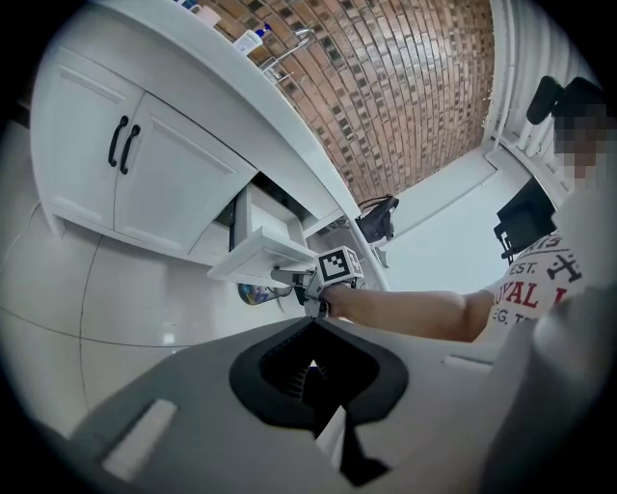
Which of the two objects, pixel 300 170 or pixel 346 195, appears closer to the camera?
pixel 300 170

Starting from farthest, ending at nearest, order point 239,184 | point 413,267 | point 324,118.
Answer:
point 413,267, point 324,118, point 239,184

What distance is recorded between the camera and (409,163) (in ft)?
3.359

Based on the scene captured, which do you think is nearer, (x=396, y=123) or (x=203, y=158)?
(x=203, y=158)

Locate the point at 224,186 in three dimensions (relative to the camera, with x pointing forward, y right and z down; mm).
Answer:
(325, -222, -150)

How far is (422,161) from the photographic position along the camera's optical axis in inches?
40.31

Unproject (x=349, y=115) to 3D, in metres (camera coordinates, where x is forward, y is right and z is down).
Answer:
(0.629, 0.211, -0.716)

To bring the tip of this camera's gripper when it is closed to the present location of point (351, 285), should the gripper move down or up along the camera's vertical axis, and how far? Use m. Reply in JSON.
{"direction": "down", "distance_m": 0.030}

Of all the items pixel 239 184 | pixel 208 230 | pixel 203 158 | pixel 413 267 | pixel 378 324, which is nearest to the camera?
pixel 378 324

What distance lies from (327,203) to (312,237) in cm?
64.0

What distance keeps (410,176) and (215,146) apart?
1.541 meters

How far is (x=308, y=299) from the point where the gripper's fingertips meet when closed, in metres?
0.196

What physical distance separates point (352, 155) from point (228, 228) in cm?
88.1

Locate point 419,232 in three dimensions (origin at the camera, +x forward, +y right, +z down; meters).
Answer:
(1.160, 1.005, -0.122)

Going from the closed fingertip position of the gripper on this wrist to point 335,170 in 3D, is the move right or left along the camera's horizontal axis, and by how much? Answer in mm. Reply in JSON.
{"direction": "right", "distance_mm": 53}

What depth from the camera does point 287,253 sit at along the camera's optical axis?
0.323m

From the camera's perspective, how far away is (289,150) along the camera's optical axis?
29.8 centimetres

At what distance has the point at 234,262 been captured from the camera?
305 mm

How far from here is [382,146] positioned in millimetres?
840

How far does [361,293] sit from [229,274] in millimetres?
314

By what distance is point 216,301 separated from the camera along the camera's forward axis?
67.9 cm

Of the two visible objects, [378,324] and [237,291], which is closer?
[378,324]

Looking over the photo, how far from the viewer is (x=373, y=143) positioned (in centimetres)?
81.0

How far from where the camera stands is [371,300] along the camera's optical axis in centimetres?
23.7

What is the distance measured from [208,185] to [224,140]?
0.410ft

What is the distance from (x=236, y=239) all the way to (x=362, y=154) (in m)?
0.978

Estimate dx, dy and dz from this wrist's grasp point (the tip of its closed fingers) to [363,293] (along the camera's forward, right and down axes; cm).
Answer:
(14.1, 8.9, 3.6)
